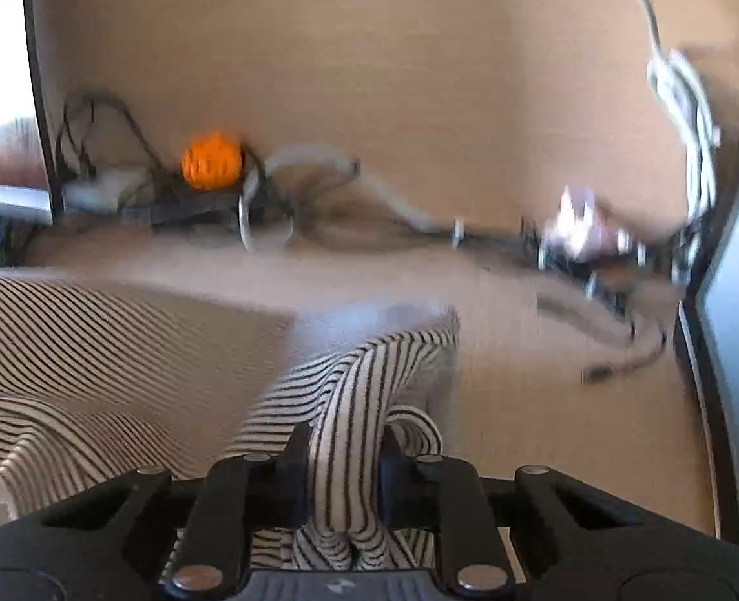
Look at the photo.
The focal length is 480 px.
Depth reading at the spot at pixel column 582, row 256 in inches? 13.9
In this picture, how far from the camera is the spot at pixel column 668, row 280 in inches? 13.9
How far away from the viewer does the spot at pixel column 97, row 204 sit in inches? 17.7
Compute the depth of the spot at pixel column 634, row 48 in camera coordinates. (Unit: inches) 11.1
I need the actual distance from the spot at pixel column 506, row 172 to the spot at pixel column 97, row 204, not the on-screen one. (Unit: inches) 16.0
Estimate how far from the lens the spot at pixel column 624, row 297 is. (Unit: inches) 13.4
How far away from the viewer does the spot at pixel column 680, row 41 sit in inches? 10.3
